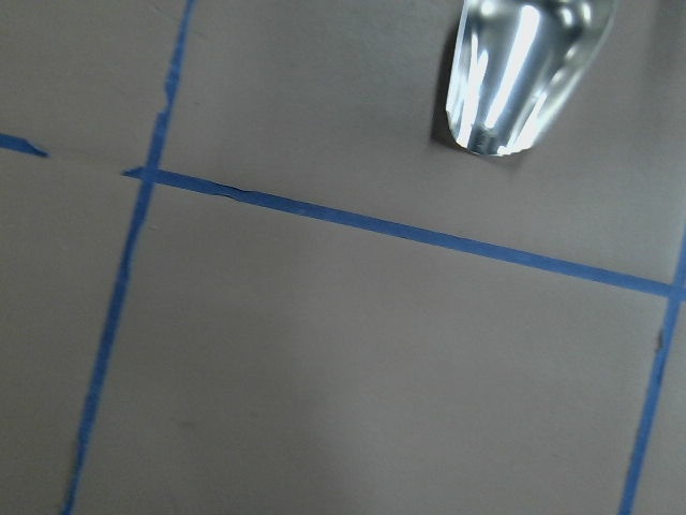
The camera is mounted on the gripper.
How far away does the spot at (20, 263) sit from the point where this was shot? Depth: 355mm.
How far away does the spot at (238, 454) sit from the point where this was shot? Depth: 361mm.
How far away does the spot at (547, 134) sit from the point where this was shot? Depth: 371mm.
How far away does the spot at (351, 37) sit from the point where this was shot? Depth: 364mm.
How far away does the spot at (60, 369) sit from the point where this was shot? Depth: 356mm.
